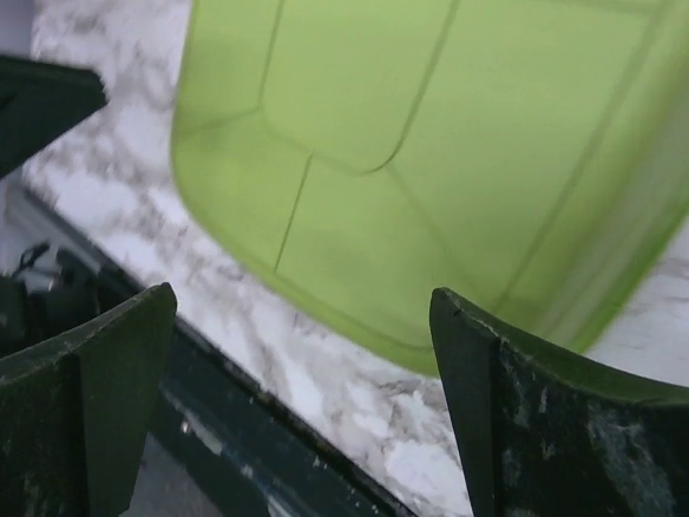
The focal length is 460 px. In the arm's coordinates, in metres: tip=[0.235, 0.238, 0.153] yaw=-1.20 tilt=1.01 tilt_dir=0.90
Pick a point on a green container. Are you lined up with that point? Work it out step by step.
Green container: pixel (404, 124)
Where the gripper would land if lowered vertically: (391, 276)
Offset right in the picture ≈ 0.007 m
Offset up in the picture ≈ 0.063 m
Picture right, in the arm's axes = (cos(yaw), sin(yaw)) = (cos(-1.20), sin(-1.20)) = (0.362, -0.932)
Picture up, in the arm's axes = (-sin(yaw), cos(yaw)) = (0.932, 0.362)
Move = offset right × picture right + offset up × picture up = 0.007 × (0.362, -0.932) + 0.063 × (0.932, 0.362) = (0.061, 0.016) m
Goal = tip + move = (0.235, 0.238) + (0.061, 0.016) = (0.296, 0.254) m
Distance to move = √(0.061² + 0.016²) = 0.063 m
Lined up (within 0.02 m)? 0.063 ≥ 0.02, so no
